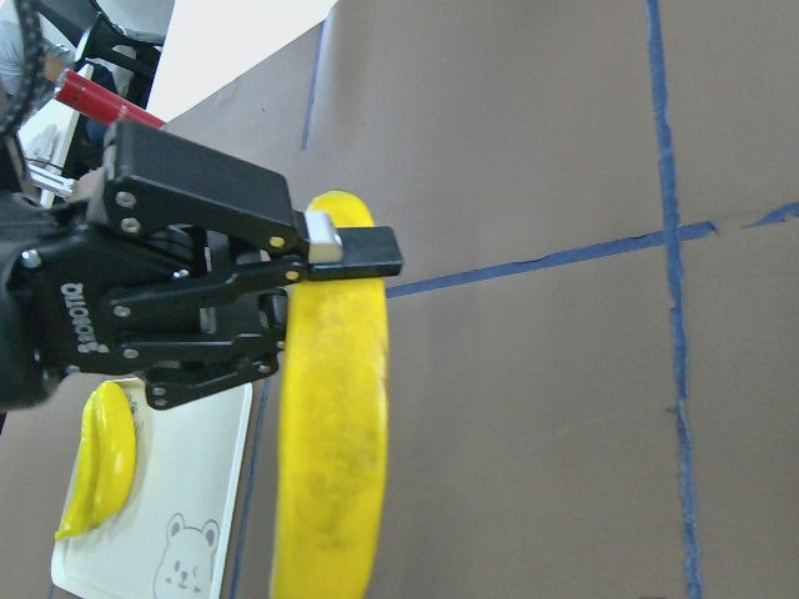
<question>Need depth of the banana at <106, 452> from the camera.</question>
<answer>The banana at <106, 452> sits about 0.704 m away.</answer>
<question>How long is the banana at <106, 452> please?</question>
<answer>That's around 0.173 m.</answer>
